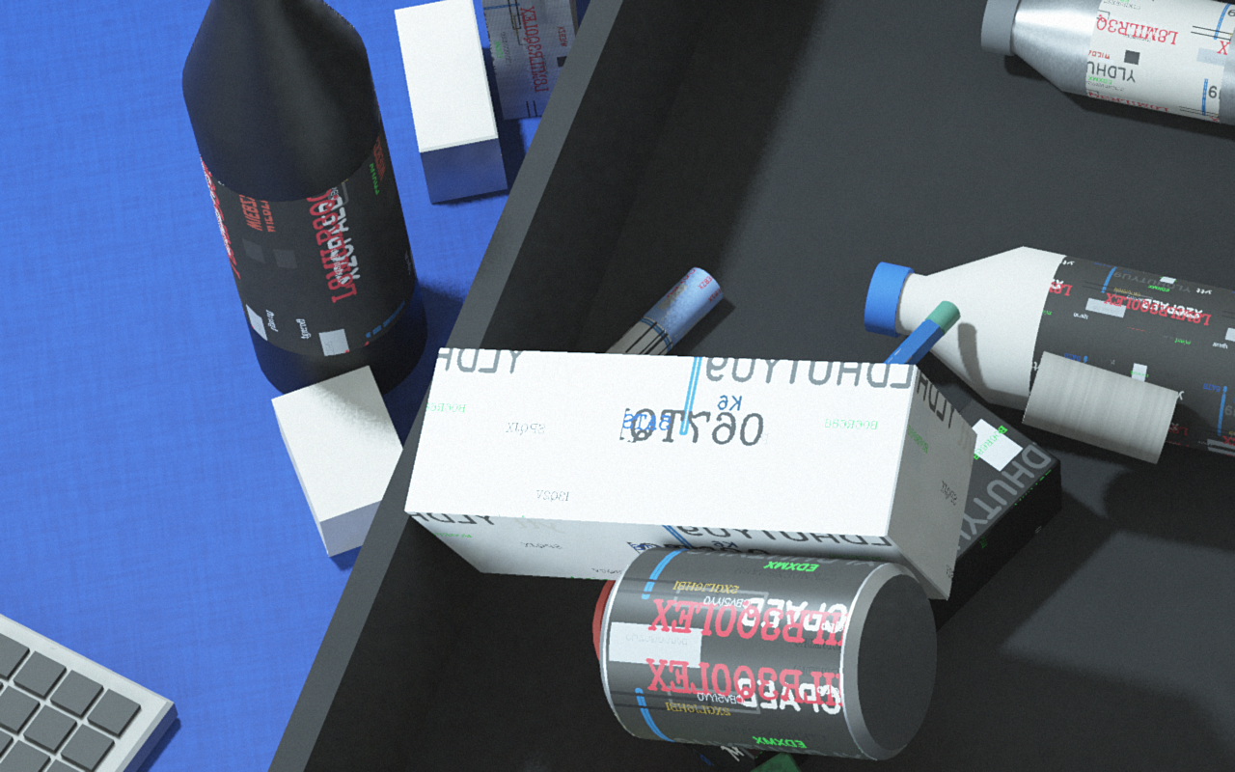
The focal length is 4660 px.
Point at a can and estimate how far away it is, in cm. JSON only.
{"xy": [769, 651], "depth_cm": 172.9}
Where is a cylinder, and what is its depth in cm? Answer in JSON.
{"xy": [1100, 407], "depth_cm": 188.5}
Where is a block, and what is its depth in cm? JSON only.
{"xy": [340, 453], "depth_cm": 196.4}
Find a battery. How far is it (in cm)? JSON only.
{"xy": [671, 317], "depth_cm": 199.6}
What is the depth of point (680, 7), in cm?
206.0
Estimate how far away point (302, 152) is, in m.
1.863
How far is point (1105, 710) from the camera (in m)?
1.887
